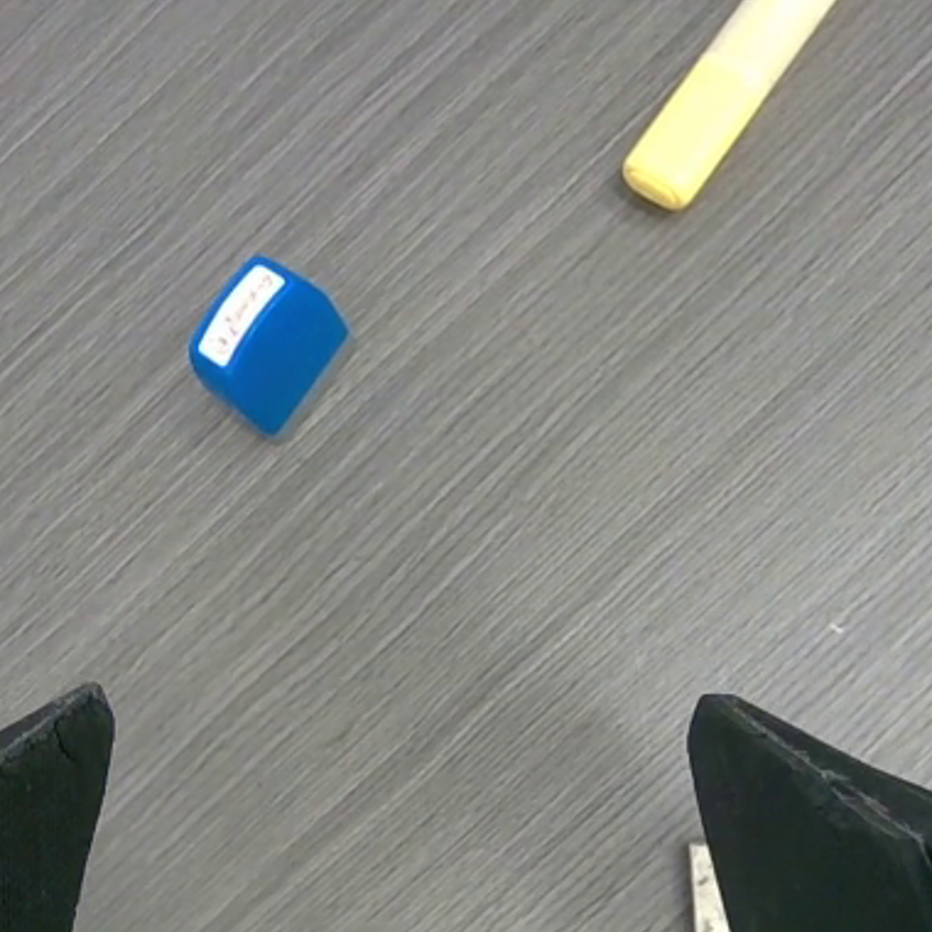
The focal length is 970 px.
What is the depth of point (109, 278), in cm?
33.0
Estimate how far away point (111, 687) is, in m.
0.307
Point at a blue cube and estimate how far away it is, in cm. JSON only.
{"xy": [263, 342], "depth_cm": 26.6}
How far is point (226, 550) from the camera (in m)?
0.308
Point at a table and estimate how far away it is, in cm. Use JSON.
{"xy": [626, 489], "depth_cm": 28.8}
